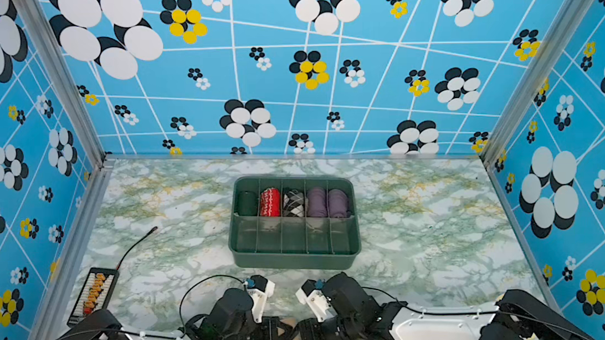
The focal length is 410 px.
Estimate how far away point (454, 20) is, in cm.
94.3
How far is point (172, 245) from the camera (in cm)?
103.3
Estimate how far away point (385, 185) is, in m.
1.157
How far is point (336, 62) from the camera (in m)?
1.031
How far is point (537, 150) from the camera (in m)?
1.043
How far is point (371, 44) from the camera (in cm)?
99.5
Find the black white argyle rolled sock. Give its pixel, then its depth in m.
(293, 199), 1.044 m
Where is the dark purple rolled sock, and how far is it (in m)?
(337, 198), 1.046 m
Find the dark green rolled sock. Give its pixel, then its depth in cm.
(247, 201), 105.0 cm
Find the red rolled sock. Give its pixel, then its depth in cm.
(271, 198), 104.9 cm
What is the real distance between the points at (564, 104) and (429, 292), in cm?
53.9
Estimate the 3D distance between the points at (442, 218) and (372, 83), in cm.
40.4
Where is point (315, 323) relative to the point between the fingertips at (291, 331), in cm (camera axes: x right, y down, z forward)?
4.3, -4.1, -7.7
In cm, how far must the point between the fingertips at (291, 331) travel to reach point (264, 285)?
12.3
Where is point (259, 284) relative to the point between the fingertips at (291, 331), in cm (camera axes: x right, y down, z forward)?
-6.6, -10.7, -3.6
